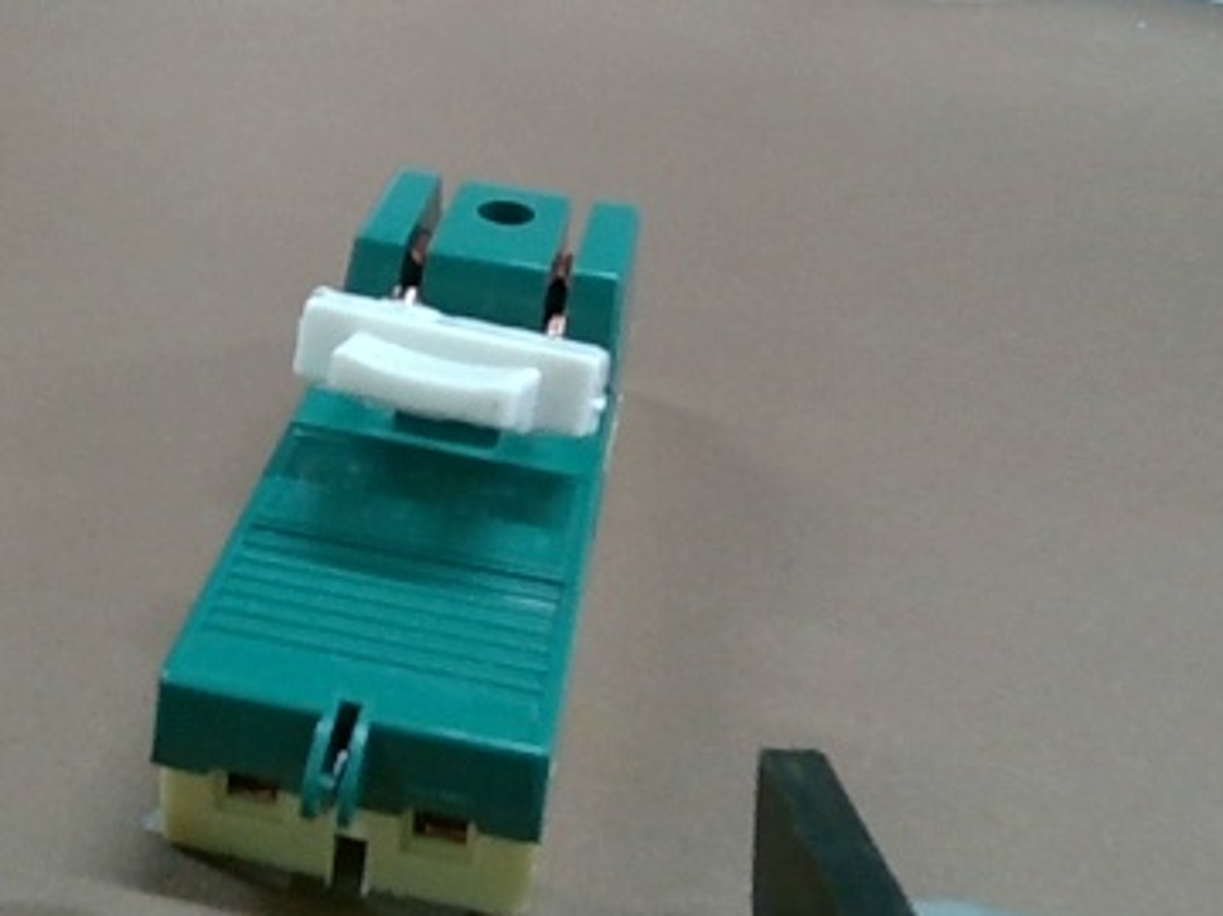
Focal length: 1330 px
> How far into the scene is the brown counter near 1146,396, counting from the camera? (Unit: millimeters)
about 269 mm
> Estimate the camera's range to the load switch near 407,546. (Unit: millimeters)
about 163 mm
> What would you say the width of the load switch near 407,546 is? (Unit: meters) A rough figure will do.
about 0.04 m
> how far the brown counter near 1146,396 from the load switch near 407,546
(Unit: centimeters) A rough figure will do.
about 18 cm
